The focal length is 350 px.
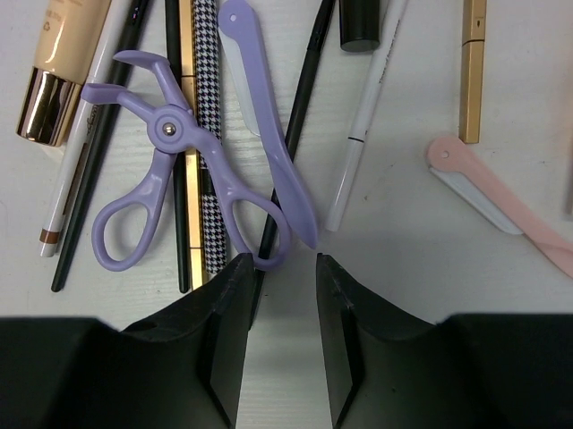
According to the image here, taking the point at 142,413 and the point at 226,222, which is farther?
the point at 226,222

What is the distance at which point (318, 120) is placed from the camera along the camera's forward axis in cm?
15.0

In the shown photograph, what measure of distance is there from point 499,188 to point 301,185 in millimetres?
82

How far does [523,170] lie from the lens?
0.482ft

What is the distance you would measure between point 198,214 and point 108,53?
3.08 inches

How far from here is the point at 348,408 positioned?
0.079 metres

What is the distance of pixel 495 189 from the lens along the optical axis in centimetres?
14.5

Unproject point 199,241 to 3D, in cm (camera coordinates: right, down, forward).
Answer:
(-3.7, 1.3, 15.5)

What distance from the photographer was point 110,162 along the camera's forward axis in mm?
158

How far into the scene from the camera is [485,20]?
5.39 inches

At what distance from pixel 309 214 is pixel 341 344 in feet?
0.221

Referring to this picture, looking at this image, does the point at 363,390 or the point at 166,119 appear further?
the point at 166,119

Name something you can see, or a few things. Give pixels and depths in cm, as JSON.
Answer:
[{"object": "houndstooth pencil", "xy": [208, 89], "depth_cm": 14.4}, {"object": "white pencil", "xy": [362, 133], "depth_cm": 14.7}, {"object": "pink razor", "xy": [491, 198], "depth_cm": 14.7}, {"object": "gold stick", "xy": [472, 71], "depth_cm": 14.0}, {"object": "beige tube", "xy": [62, 59], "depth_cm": 13.9}, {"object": "lilac looped curler", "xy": [166, 175], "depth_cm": 14.5}]

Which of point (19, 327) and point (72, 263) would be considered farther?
point (72, 263)

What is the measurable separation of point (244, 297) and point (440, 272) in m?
0.087

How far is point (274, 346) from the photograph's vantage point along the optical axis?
165mm

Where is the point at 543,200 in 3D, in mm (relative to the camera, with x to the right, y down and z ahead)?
(110, -5, 148)

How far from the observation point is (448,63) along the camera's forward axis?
0.468ft
